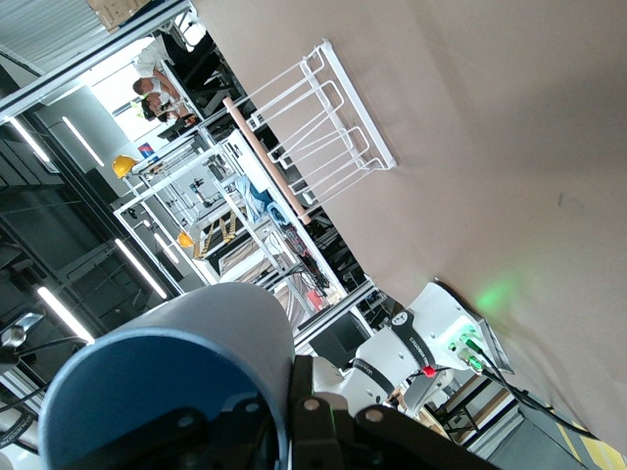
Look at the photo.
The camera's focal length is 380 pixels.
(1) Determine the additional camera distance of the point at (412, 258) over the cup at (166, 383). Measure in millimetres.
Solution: 731 mm.
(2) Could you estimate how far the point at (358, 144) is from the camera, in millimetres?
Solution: Around 749 mm.
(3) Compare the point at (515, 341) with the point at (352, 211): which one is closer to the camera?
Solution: Looks like the point at (515, 341).
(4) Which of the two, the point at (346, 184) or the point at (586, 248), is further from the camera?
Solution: The point at (346, 184).
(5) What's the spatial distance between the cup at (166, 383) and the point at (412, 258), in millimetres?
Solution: They're about 791 mm apart.
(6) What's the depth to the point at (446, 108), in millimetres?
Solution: Approximately 449 mm.
